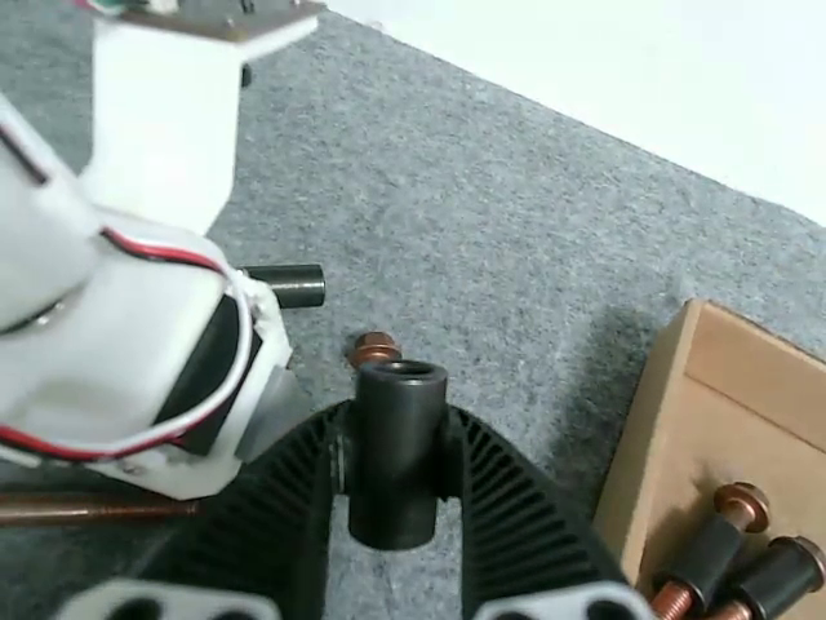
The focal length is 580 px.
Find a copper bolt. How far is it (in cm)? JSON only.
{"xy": [374, 345], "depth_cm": 22.6}
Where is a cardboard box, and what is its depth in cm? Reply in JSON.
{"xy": [729, 401], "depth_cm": 27.5}
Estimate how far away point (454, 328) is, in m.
0.262
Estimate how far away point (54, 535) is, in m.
0.168
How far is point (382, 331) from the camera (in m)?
0.249
